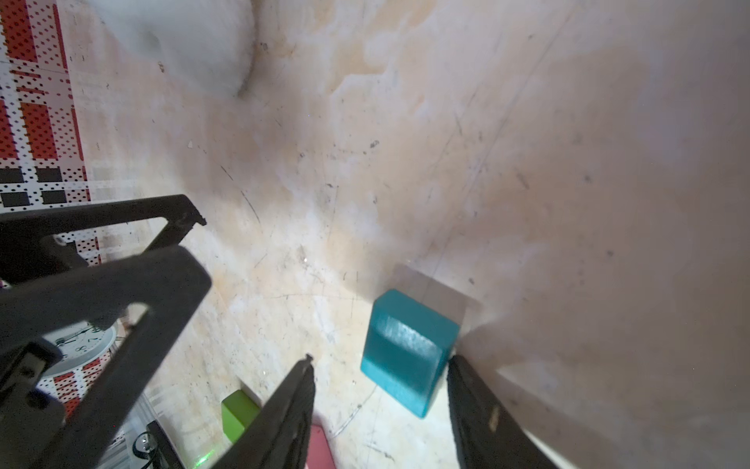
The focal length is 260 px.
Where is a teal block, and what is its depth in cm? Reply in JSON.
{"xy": [412, 336], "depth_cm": 9.0}
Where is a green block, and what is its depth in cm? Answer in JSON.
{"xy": [240, 411], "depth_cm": 19.0}
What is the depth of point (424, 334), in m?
0.088
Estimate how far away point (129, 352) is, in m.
0.070
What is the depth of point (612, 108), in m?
0.062
